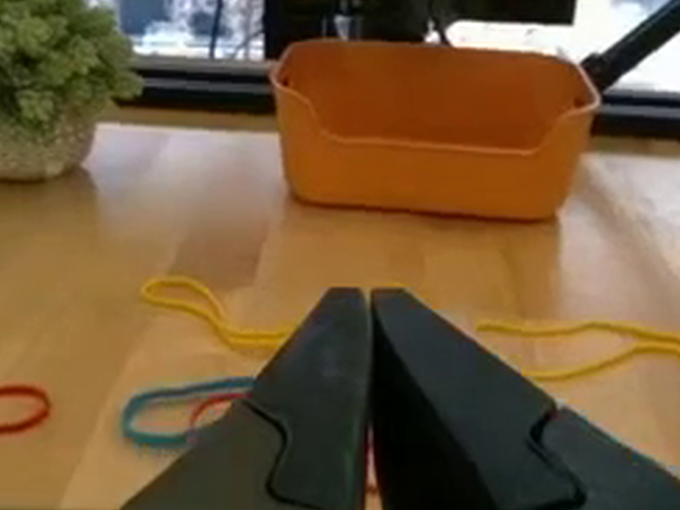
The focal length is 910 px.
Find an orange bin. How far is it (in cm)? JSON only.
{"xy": [450, 98], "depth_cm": 66.9}
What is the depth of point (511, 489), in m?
0.062
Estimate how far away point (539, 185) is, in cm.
55.0
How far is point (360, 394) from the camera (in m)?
0.077
